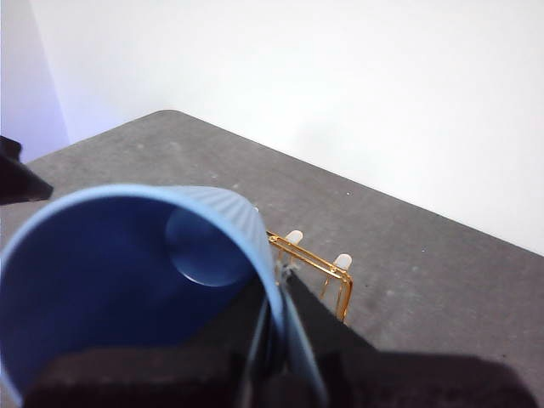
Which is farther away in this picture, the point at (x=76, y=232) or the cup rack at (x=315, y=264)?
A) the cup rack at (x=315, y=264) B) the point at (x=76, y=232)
A

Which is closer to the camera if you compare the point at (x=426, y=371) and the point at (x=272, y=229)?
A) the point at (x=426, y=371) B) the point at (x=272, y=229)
A

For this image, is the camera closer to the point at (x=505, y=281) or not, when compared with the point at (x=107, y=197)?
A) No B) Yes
A

